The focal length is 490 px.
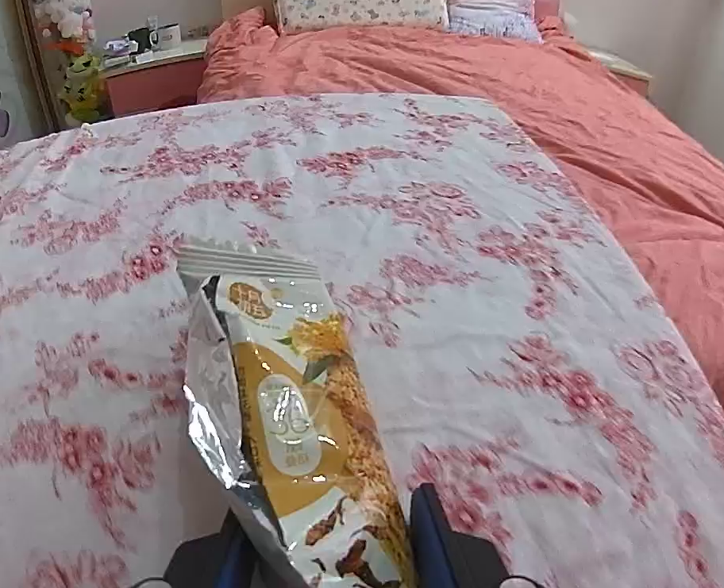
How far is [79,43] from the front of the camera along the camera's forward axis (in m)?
1.602

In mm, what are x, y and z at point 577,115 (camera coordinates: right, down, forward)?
(576, -504, 1173)

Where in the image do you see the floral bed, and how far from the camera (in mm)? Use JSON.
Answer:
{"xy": [500, 200], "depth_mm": 247}

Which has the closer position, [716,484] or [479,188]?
[716,484]

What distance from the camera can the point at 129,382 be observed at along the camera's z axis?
0.491 ft

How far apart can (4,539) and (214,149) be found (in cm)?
24.1

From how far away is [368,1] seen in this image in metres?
1.668

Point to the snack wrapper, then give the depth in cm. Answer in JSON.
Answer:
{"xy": [302, 438], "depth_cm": 9.8}

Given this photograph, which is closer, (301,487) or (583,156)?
(301,487)

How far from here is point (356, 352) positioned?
0.164 m

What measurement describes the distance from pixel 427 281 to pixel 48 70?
91.91 inches

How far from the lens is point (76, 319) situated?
0.172 metres

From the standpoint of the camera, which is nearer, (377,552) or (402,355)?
(377,552)

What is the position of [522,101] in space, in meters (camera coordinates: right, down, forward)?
(0.430, -0.535, 1.202)

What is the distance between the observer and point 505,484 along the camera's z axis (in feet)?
0.423

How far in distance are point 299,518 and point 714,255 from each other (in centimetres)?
89.4

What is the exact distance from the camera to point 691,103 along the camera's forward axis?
2335 mm

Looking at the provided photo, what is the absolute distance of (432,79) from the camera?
127.0 cm

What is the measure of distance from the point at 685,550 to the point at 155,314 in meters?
0.203
